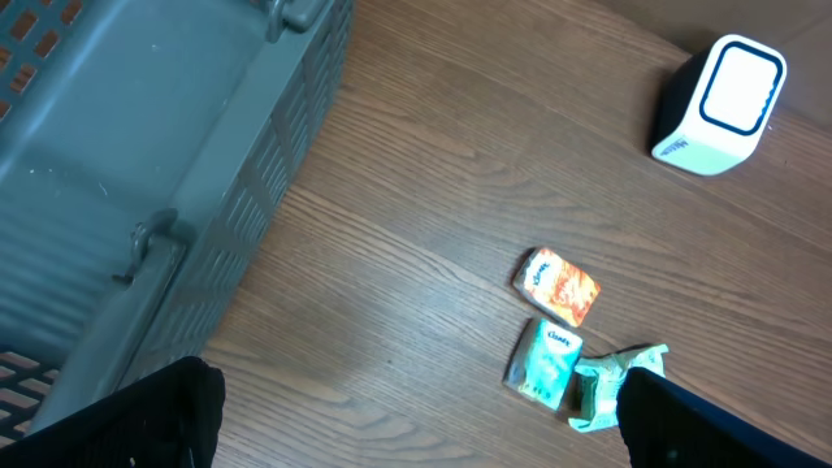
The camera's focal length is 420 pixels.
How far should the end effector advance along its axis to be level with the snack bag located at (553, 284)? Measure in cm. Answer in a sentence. The axial distance from the jaws to the snack bag located at (553, 284) is 28.7 centimetres.
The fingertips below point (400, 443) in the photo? No.
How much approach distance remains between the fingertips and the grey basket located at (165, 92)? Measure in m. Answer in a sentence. Along where the gripper points, the separation between its tips and the grey basket located at (165, 92) is 0.341 metres.
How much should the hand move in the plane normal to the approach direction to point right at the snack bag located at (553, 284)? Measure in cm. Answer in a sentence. In the gripper frame, pointing the fingers straight at the snack bag located at (553, 284) calls for a shift of 13.5 centimetres right and 15.7 centimetres down.
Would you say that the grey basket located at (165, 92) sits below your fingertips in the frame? No.
